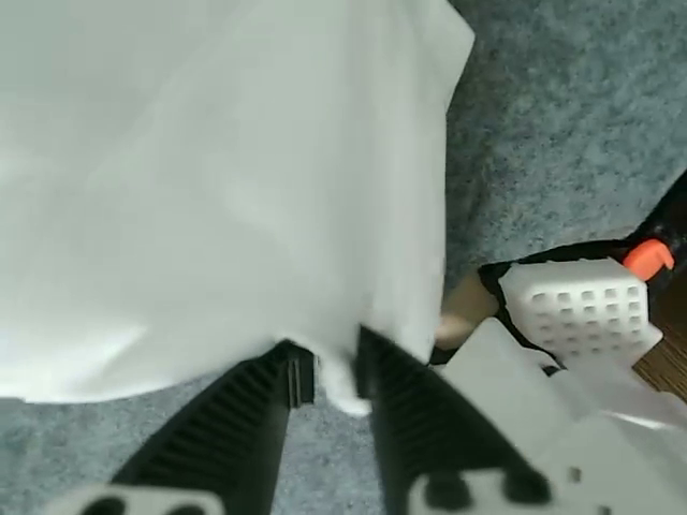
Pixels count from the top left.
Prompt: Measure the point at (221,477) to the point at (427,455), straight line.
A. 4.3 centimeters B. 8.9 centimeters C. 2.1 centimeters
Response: A.

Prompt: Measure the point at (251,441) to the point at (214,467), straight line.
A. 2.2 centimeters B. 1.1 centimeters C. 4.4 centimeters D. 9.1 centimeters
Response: B.

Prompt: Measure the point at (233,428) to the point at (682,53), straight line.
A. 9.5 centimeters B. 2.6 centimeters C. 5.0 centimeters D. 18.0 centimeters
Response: D.

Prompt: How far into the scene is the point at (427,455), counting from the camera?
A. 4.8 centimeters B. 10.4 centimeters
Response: B.

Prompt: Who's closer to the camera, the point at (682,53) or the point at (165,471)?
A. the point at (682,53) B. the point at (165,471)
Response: B.

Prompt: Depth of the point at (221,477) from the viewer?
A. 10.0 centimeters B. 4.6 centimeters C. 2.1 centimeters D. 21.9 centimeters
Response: A.

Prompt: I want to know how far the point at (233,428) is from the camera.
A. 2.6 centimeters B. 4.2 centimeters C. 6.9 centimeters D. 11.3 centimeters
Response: D.

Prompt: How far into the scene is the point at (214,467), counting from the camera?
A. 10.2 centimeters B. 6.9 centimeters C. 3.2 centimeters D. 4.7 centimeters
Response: A.

